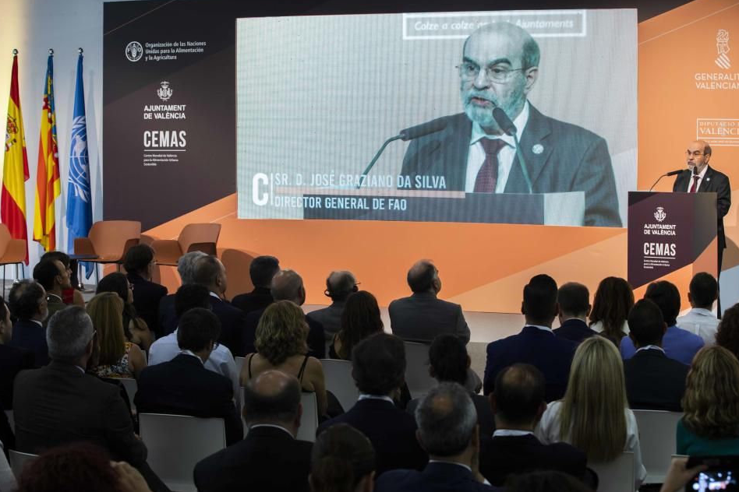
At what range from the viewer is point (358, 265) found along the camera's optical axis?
953cm

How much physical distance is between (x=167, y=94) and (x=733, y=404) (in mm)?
8317

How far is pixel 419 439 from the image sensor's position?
2211 millimetres

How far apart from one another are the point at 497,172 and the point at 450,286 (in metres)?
1.30

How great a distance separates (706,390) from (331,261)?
701 centimetres

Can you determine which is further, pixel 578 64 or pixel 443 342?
pixel 578 64

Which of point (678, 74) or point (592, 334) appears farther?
point (678, 74)

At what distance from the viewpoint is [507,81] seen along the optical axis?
8.84 m

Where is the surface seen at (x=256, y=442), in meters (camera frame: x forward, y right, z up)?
(2.32, -0.30, -0.52)

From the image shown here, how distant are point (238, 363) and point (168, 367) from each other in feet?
3.45

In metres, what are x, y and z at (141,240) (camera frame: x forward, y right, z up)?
(9.97, -2.58, 0.07)

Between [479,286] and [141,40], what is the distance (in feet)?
15.6

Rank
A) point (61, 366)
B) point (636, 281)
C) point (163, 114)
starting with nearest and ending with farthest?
point (61, 366), point (636, 281), point (163, 114)

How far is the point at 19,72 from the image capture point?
1097 centimetres

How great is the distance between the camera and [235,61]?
9.73m

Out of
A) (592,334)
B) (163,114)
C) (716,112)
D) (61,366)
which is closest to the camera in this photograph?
(61,366)

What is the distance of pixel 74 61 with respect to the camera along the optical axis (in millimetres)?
10704

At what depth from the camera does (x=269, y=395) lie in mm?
2378

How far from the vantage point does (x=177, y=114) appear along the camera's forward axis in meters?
9.98

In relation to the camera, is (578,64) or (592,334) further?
(578,64)

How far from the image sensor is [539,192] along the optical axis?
8900 mm

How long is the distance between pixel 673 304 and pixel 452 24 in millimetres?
5352

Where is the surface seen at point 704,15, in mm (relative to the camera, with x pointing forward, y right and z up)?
(8445, 3191, 2196)
